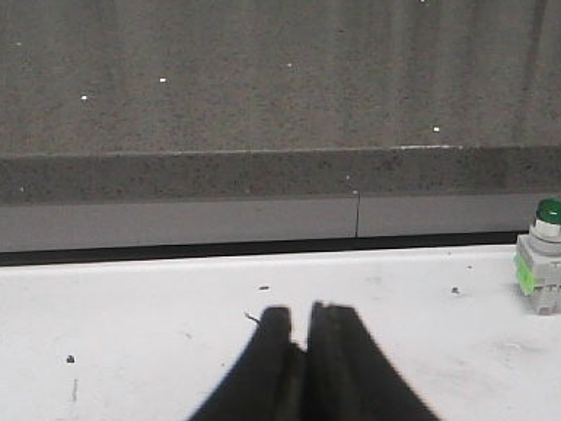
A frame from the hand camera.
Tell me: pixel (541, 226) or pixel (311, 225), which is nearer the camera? pixel (541, 226)
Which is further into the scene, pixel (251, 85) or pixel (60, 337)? pixel (251, 85)
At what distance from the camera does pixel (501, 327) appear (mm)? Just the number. 503
